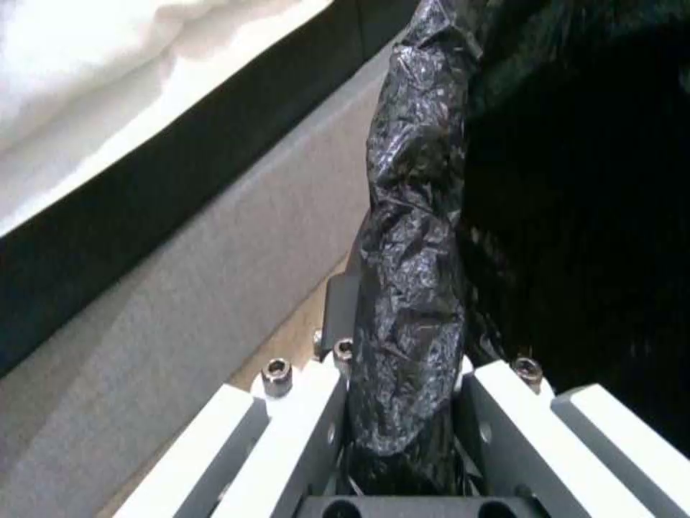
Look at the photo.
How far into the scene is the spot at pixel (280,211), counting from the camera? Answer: 438 millimeters
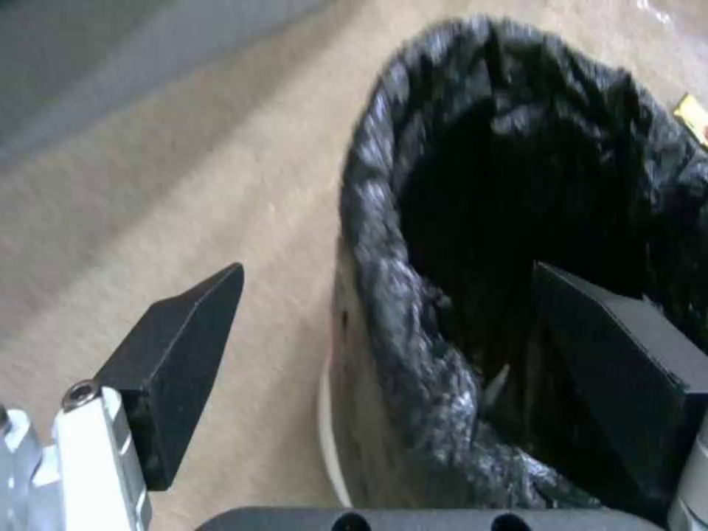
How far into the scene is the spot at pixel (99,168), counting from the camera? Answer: 415 millimeters
